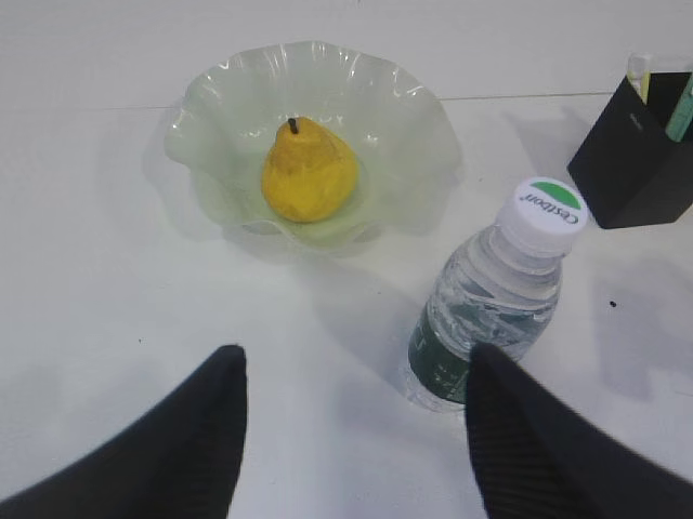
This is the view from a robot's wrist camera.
Q1. Give the yellow pear's location relative to the fingertip point as (x, y, z) in m; axes follow the camera with x right, y forward, z up.
A1. [-0.027, 0.248, 0.087]

Q2. Give me the position of the bottle, taking the gripper's closed fingertip point as the reference, in m along the camera axes (x right, y forward, z up).
A2. [0.065, 0.123, 0.014]

